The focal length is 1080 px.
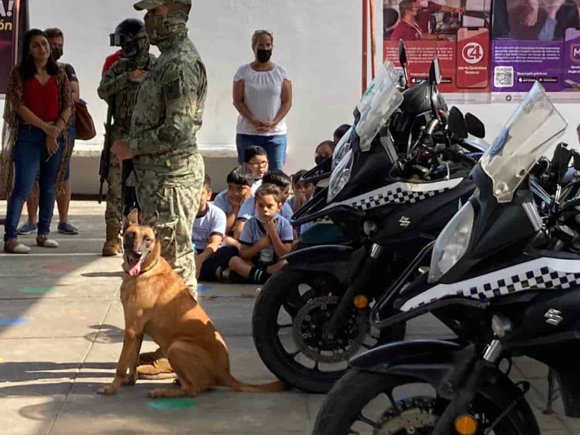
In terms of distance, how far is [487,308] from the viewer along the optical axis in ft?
11.1

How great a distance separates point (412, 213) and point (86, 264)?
4384mm

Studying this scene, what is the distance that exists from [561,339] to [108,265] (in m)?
5.85

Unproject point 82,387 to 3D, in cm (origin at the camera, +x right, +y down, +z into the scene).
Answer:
(-106, 87, 554)

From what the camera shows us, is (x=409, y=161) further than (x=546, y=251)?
Yes

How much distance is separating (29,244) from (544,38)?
5201mm

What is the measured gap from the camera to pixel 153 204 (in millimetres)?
5708

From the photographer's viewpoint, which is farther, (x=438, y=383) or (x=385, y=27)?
(x=385, y=27)

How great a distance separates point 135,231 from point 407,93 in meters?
1.58

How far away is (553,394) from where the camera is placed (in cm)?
515

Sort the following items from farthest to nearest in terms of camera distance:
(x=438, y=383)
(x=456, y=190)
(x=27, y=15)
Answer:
(x=27, y=15) → (x=456, y=190) → (x=438, y=383)

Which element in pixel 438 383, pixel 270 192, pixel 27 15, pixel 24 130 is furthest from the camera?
pixel 27 15

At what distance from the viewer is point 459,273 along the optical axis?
3412mm

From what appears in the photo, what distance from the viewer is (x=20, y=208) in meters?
9.16

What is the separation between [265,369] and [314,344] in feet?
2.49

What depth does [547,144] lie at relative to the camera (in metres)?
3.51

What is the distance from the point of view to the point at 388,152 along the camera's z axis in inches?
201

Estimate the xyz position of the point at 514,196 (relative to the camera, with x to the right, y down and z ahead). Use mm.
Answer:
(712, -68, 3425)

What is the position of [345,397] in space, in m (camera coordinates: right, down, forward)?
(0.18, 0.58, 3.50)

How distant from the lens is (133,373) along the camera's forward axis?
18.1 ft

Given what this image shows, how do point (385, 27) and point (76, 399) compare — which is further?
point (385, 27)

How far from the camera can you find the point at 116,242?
8996 mm

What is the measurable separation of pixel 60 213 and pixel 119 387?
16.5ft
